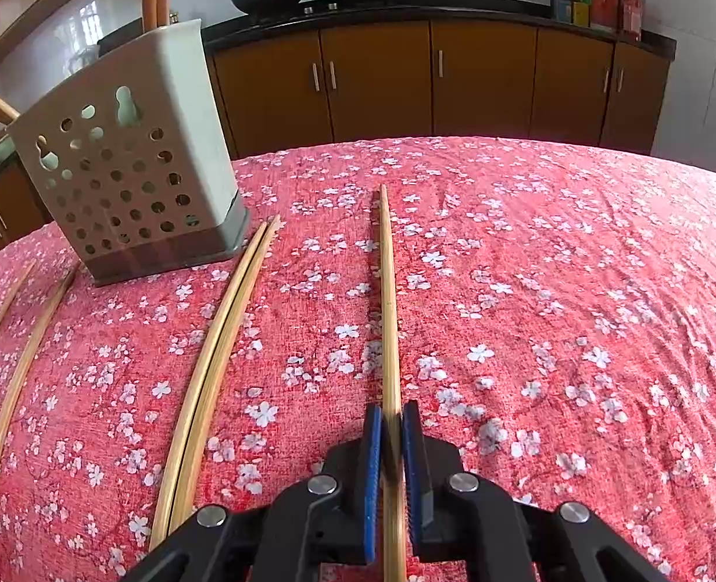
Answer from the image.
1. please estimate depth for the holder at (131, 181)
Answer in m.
0.165 metres.
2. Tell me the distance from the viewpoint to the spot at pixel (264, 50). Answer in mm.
997 millimetres.
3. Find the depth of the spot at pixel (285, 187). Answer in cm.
26.4 centimetres.
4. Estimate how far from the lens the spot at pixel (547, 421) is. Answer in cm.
11.4 centimetres.
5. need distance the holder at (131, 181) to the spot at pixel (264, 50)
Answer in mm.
1146 millimetres.
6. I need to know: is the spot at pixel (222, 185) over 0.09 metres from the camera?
Yes.
